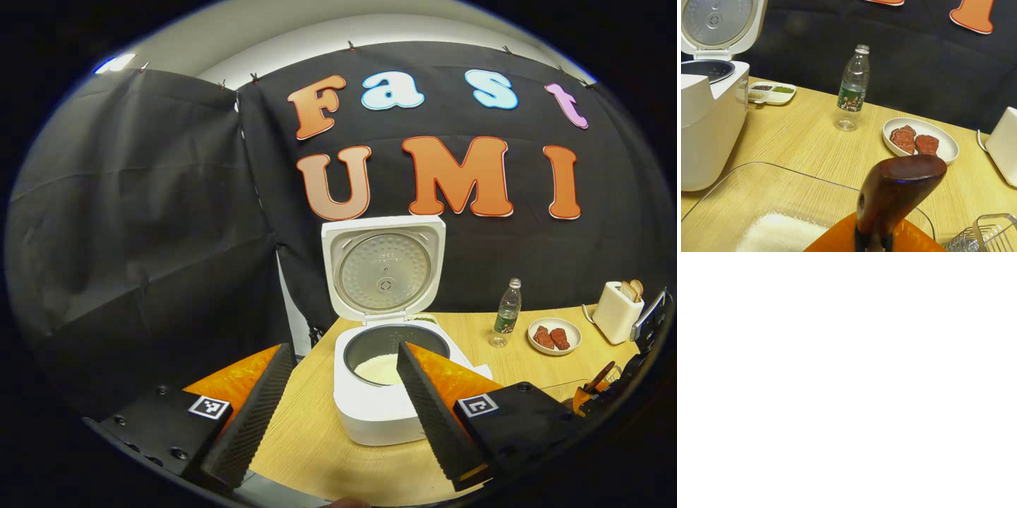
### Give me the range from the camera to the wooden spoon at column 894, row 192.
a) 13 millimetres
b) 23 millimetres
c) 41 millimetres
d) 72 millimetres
d

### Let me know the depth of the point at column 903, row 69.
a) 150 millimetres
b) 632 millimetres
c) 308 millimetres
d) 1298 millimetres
b

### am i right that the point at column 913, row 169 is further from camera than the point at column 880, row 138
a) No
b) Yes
a

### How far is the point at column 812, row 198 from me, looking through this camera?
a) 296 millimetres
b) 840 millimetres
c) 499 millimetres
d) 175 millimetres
a

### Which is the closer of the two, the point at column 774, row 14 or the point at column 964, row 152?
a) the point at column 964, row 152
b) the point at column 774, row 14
a

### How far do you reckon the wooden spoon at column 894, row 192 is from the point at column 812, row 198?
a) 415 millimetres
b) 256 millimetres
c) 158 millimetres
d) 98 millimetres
b

